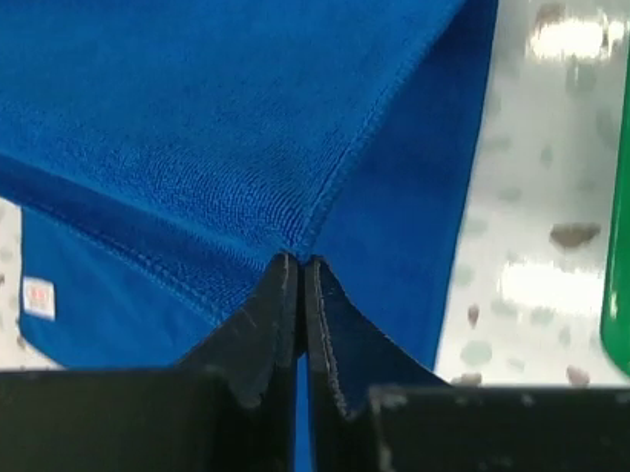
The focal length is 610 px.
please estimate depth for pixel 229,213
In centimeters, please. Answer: Close to 14.6 cm.
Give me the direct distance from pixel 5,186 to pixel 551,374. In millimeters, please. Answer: Best guess: 236 mm.
